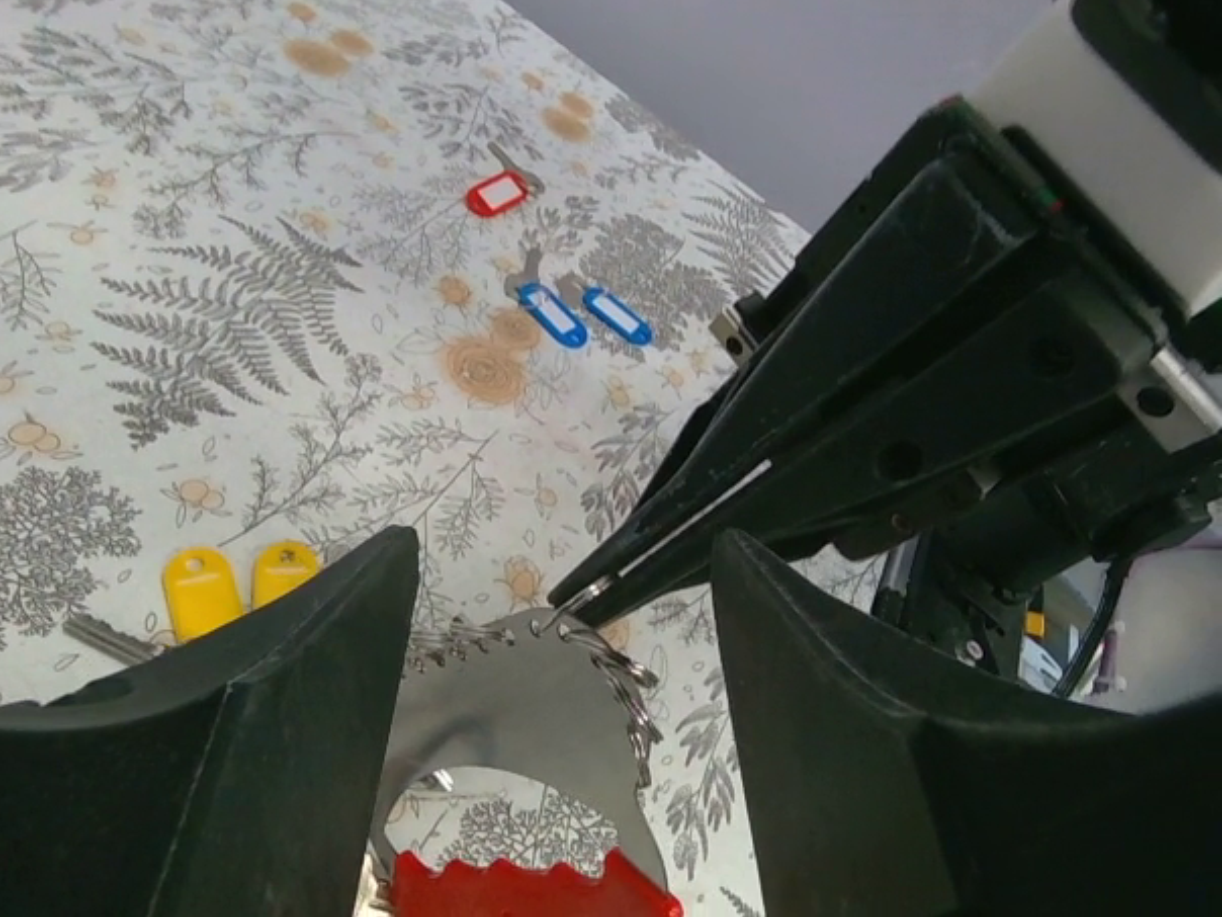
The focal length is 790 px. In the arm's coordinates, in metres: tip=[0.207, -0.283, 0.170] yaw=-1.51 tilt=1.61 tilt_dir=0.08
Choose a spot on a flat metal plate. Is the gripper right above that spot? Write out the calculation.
Flat metal plate: at (516, 707)
Where the gripper would land: (477, 647)
Gap right in the picture ≈ 0.013 m
Gap up in the picture ≈ -0.009 m
Picture right, in the arm's axes = (cos(yaw), sin(yaw)) = (cos(-1.51), sin(-1.51)) = (0.061, -0.998)
Picture up, in the arm's axes = (-sin(yaw), cos(yaw)) = (0.998, 0.061)
Move = gap right × picture right + gap up × picture up = 0.013 × (0.061, -0.998) + (-0.009) × (0.998, 0.061) = (-0.008, -0.014) m
New position = tip + move = (0.207, -0.283) + (-0.008, -0.014) = (0.199, -0.297) m
Length of the move = √((-0.008)² + (-0.014)²) = 0.016 m
Lined up (within 0.02 m)? 0.016 < 0.02, so yes
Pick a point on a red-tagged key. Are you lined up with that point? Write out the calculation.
Red-tagged key: at (496, 191)
Where the gripper would land: (477, 647)
Gap right in the picture ≈ 0.015 m
Gap up in the picture ≈ 0.356 m
Picture right, in the arm's axes = (cos(yaw), sin(yaw)) = (cos(-1.51), sin(-1.51)) = (0.061, -0.998)
Picture up, in the arm's axes = (-sin(yaw), cos(yaw)) = (0.998, 0.061)
Move = gap right × picture right + gap up × picture up = 0.015 × (0.061, -0.998) + 0.356 × (0.998, 0.061) = (0.356, 0.007) m
New position = tip + move = (0.207, -0.283) + (0.356, 0.007) = (0.563, -0.276) m
Length of the move = √(0.356² + 0.007²) = 0.356 m
Lined up (within 0.02 m)? 0.356 ≥ 0.02, so no
